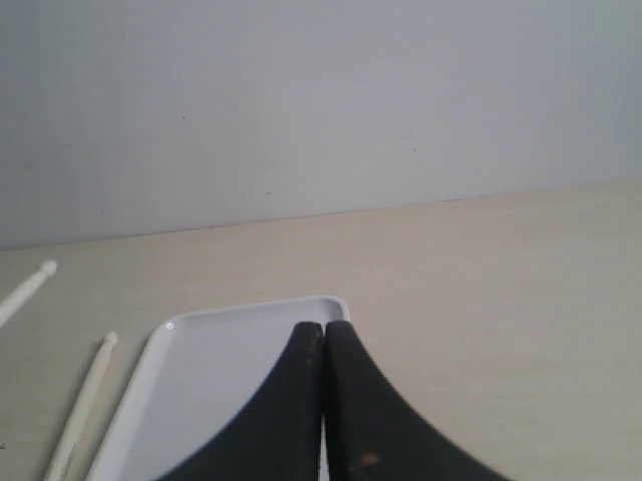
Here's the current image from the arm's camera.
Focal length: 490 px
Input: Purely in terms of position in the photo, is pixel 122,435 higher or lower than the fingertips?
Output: lower
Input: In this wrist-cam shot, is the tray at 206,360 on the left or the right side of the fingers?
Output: left
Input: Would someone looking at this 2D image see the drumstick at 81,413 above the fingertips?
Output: no
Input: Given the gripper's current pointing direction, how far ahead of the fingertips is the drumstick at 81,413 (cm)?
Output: around 22.8 cm
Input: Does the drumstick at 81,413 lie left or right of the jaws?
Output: left
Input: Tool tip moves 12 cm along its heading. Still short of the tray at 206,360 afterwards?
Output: yes
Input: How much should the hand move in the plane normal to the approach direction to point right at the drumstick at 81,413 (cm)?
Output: left 19.3 cm and down 21.7 cm
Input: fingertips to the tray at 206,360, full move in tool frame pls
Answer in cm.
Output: left 10.1 cm, down 20.1 cm and forward 27.5 cm
